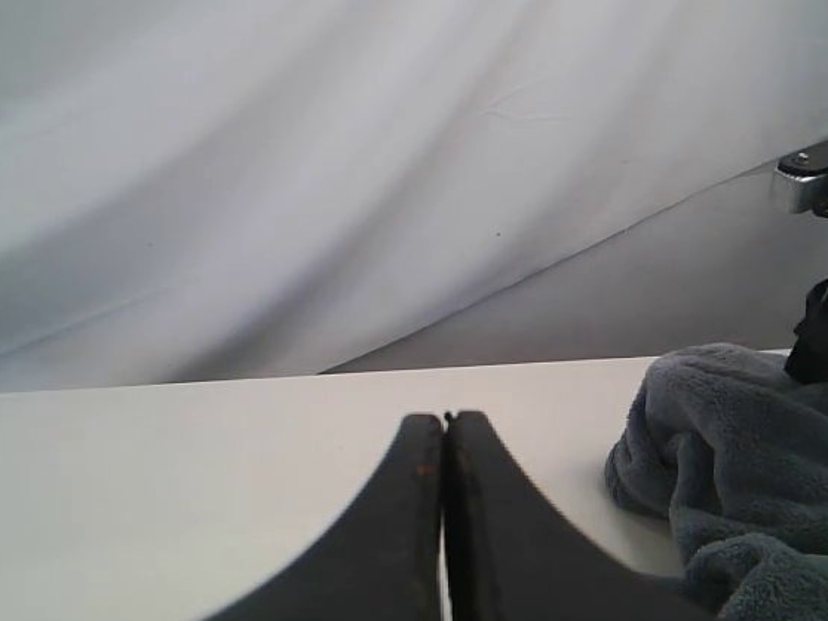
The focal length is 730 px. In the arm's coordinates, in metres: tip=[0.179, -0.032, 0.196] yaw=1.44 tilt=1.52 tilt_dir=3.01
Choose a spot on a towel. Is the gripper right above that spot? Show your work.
Towel: pixel (781, 480)
Spot straight below the gripper: below the picture
Error right in the picture ≈ 0.142 m
Error up in the picture ≈ 0.154 m
Picture right, in the arm's axes = (cos(yaw), sin(yaw)) = (cos(1.44), sin(1.44)) = (0.130, 0.991)
Picture up, in the arm's axes = (-sin(yaw), cos(yaw)) = (-0.991, 0.130)
Move = error right × picture right + error up × picture up = 0.142 × (0.130, 0.991) + 0.154 × (-0.991, 0.130) = (-0.134, 0.161) m
Target = tip + move = (0.179, -0.032) + (-0.134, 0.161) = (0.045, 0.129) m
Distance to move = √((-0.134)² + 0.161²) = 0.209 m
Lined up (within 0.02 m)? 0.209 ≥ 0.02, so no
